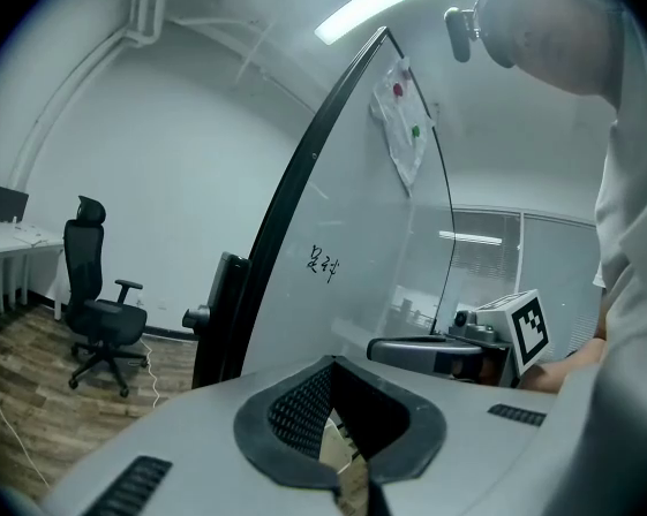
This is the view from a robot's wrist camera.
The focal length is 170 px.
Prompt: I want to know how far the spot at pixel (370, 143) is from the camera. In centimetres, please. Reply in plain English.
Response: In this image, the depth of the spot at pixel (370, 143) is roughly 21.9 centimetres.

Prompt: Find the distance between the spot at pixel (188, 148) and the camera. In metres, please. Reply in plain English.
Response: Seen from the camera, the spot at pixel (188, 148) lies at a depth of 1.378 metres.

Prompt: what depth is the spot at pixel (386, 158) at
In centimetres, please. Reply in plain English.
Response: The estimated depth of the spot at pixel (386, 158) from the camera is 25.3 centimetres.

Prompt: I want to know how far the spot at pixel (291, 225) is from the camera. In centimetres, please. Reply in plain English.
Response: The distance between the lens and the spot at pixel (291, 225) is 15.6 centimetres.

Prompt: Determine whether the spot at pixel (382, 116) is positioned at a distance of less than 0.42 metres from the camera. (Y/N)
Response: Y

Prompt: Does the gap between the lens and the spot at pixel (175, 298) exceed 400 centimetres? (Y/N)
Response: N

